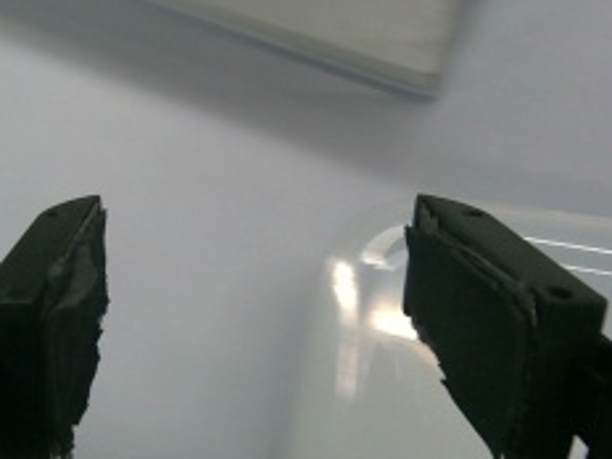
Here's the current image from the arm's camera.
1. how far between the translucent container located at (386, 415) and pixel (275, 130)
12.7 cm
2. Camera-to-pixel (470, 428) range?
21.3 cm
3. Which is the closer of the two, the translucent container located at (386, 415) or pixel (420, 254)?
pixel (420, 254)
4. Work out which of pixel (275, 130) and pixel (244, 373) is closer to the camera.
pixel (244, 373)
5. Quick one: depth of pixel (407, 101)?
26.1 cm
